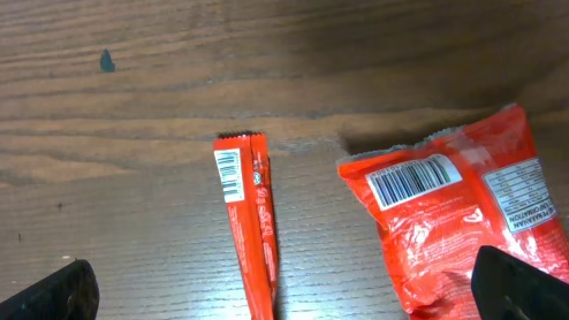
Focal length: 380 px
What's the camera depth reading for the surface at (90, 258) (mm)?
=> approx. 251 millimeters
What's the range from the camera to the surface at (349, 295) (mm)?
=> approx. 232 millimeters
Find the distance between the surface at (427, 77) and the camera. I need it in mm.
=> approx. 228 millimeters
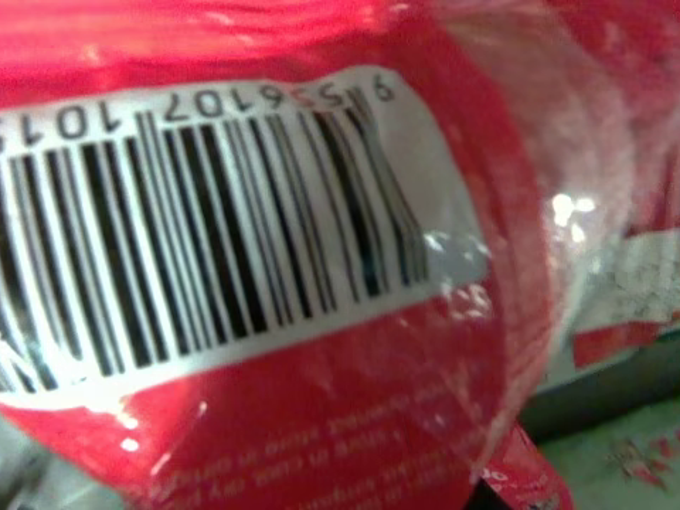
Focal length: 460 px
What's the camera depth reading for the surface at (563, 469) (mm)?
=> approx. 139 millimeters
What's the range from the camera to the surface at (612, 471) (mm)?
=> approx. 135 millimeters
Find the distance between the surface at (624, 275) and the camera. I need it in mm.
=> approx. 105 millimeters
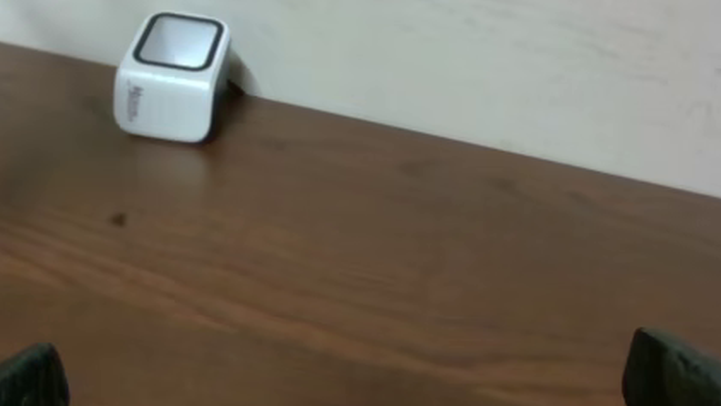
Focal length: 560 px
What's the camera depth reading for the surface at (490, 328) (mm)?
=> approx. 369 millimeters
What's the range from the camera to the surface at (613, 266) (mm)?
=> approx. 457 millimeters
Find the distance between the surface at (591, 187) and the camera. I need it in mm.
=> approx. 574 millimeters
